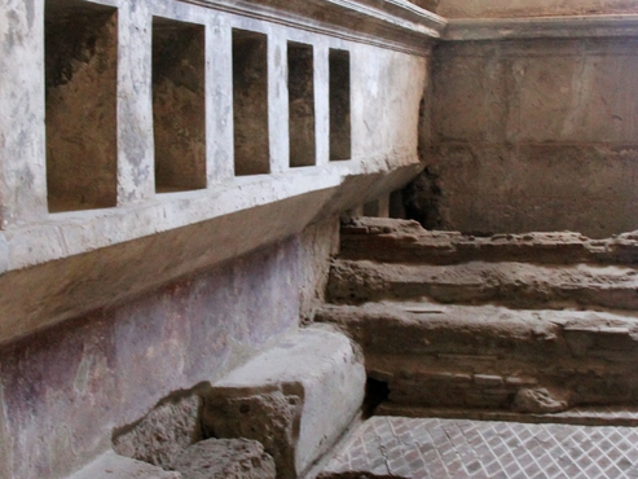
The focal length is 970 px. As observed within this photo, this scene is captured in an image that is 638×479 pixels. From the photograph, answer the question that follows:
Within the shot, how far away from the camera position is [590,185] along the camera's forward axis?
7237 millimetres

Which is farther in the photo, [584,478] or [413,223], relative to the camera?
[413,223]

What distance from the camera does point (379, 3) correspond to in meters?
5.56

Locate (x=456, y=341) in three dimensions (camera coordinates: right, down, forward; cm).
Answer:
(71, 53, 508)

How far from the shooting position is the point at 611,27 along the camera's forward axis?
704cm

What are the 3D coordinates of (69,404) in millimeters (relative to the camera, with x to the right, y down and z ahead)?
(-853, 563, 3330)

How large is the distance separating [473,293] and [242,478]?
2094mm

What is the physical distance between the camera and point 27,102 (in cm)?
279

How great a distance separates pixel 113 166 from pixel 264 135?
130 centimetres

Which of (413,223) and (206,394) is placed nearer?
(206,394)

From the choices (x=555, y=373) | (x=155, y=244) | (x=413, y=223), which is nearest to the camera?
(x=155, y=244)

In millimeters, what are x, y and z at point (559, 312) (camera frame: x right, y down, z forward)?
(1273, 386, 5165)

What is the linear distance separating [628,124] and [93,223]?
513cm

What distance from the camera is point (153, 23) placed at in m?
3.58

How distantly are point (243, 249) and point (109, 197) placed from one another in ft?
4.31

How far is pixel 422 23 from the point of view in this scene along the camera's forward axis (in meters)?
6.66

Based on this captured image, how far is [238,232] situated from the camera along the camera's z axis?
423 cm

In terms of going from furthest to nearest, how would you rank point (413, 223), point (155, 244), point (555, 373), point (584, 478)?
point (413, 223), point (555, 373), point (584, 478), point (155, 244)

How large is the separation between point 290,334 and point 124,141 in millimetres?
2072

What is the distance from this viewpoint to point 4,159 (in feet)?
8.81

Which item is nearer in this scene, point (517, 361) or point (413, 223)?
point (517, 361)

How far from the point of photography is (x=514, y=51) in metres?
7.28

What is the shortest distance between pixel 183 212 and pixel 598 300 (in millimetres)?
2611
